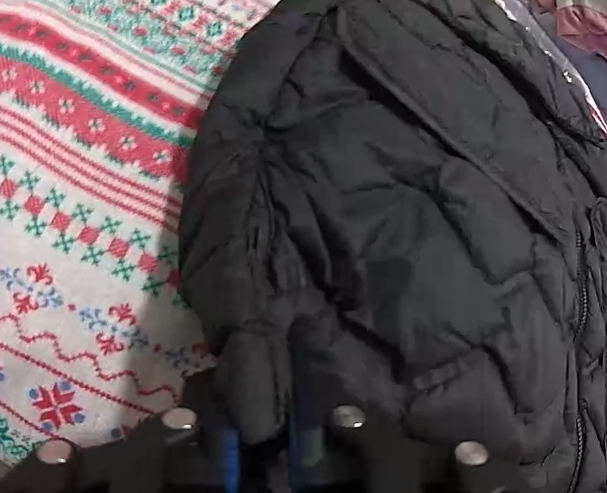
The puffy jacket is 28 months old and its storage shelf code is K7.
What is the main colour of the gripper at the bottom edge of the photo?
The gripper is mainly black.
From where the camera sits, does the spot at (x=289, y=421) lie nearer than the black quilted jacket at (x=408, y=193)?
Yes
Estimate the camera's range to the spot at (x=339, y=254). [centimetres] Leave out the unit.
13.2
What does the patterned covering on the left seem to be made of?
Woven or knitted fabric
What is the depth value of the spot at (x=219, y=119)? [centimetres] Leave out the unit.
13.0
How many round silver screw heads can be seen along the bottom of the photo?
Four
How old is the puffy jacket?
28 months
